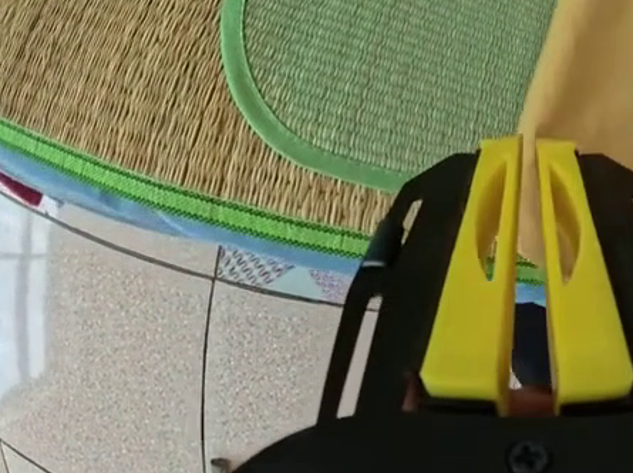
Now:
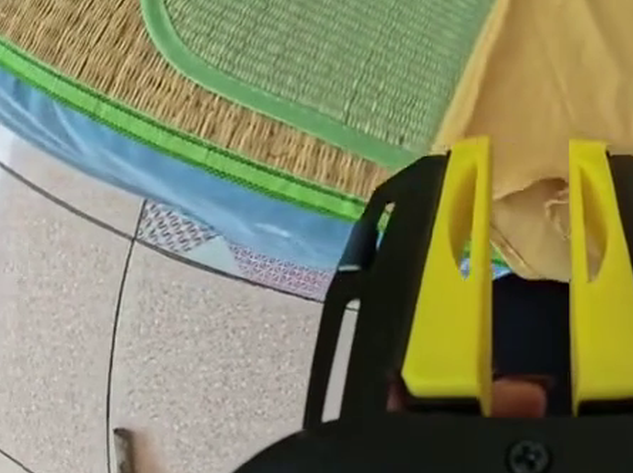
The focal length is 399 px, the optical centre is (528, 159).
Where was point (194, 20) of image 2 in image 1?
[296, 106]
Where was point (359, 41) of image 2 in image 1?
[464, 103]
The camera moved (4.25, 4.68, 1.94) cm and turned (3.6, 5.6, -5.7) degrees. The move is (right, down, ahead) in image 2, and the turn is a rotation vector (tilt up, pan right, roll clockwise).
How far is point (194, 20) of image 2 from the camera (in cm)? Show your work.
In image 1: (296, 106)
Lens distortion: too large to triangulate
Depth by eye ≈ 16.9 cm
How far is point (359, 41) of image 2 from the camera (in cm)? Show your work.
In image 1: (464, 103)
Lens distortion: too large to triangulate
Depth by eye ≈ 22.5 cm
